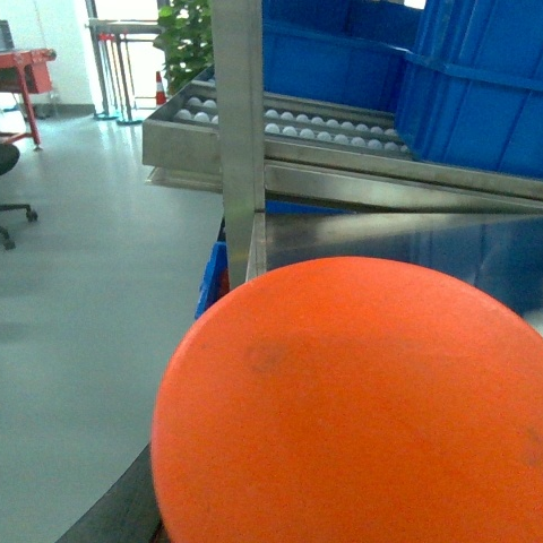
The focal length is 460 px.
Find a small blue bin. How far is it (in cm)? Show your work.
Position in the image: (355, 61)
Opposite edges: (325, 100), (336, 37)
Size in pixels = √((336 − 325)² + (100 − 37)²) = 64 px
Physical size ≈ 15.3 cm
Depth = focal length × physical size / size in pixels = 460 × 15.3 / 64 = 110.0 cm
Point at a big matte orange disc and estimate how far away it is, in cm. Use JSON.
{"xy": [353, 401], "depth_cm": 6.5}
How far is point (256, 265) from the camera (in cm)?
57.8
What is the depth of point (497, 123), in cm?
76.7
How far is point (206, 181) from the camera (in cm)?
75.3
